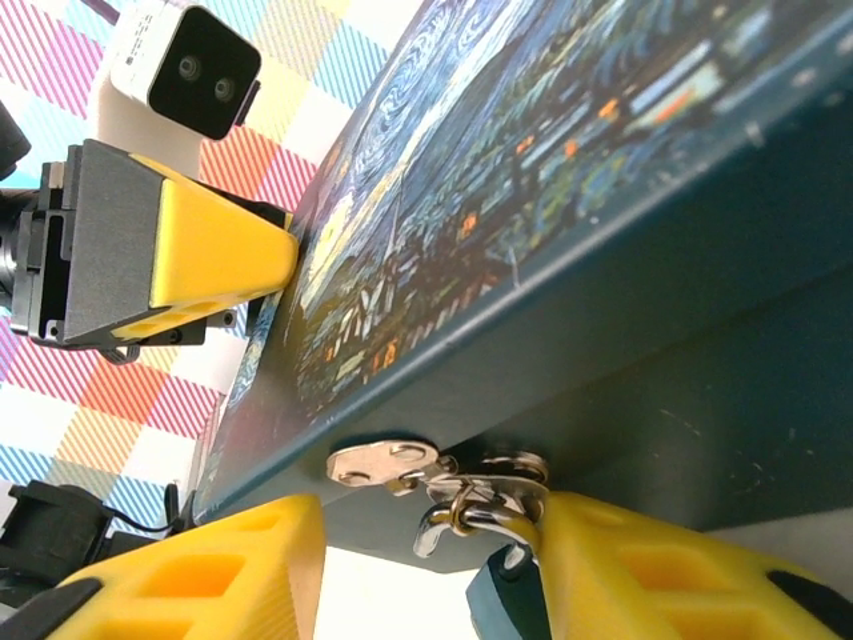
Is the padlock at (500, 603) less than 60 millimeters from where the fingers end? yes
